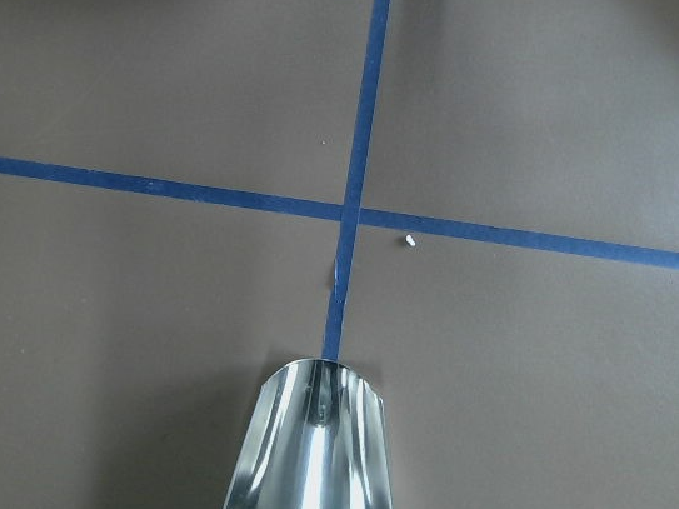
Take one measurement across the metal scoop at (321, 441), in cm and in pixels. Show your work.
Physical span ≈ 8.1 cm
Edge pixels: (244, 441), (384, 441)
Apparent span = 384 − 244 = 140 px
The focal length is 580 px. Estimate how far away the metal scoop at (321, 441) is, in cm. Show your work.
Distance from the camera = focal length × physical span / apparent span = 580 × 8.1 / 140 = 33.6 cm
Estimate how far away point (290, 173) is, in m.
0.353
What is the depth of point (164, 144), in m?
0.353
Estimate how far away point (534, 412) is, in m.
0.349
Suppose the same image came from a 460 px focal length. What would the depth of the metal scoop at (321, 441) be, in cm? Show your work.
Distance from the camera = focal length × physical span / apparent span = 460 × 8.1 / 140 = 26.6 cm
